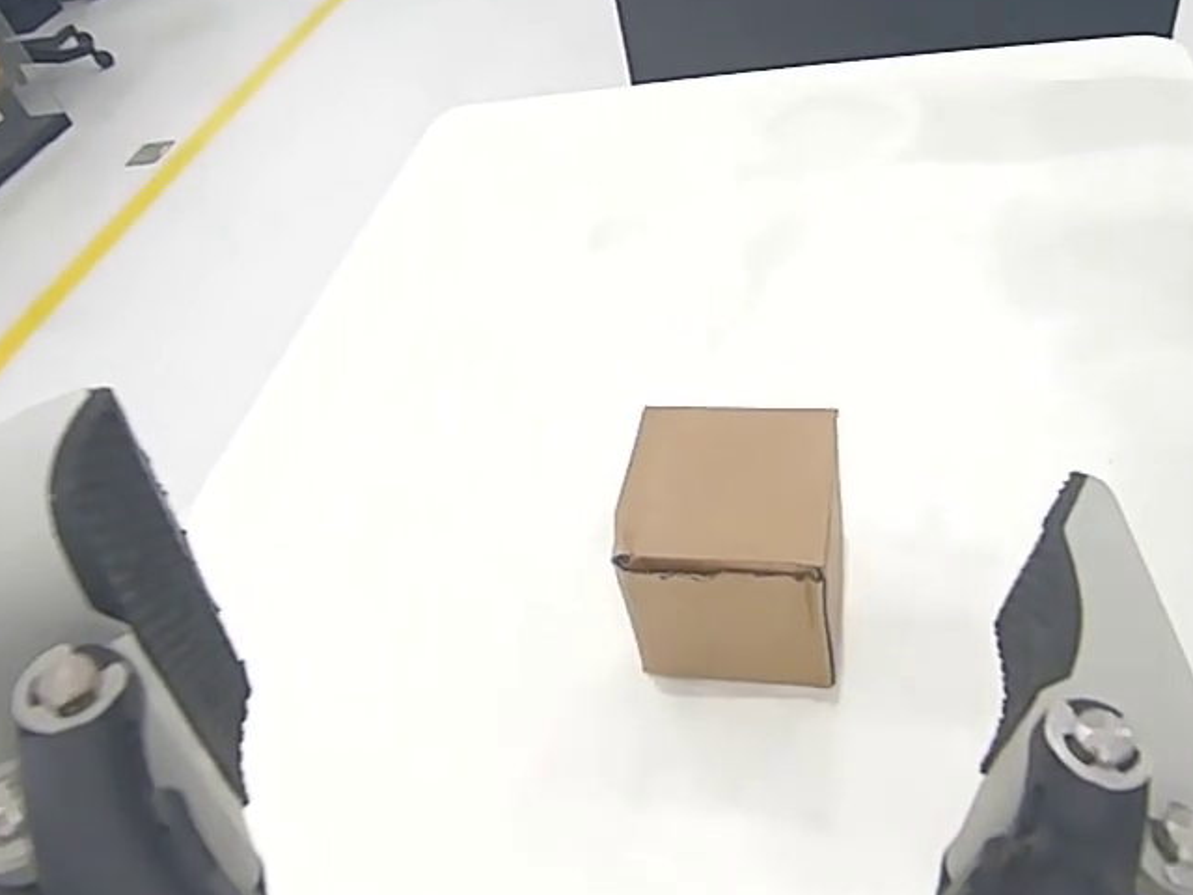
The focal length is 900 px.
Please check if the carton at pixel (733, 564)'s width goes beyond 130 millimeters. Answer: No.
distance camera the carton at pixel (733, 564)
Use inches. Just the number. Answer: 12.7
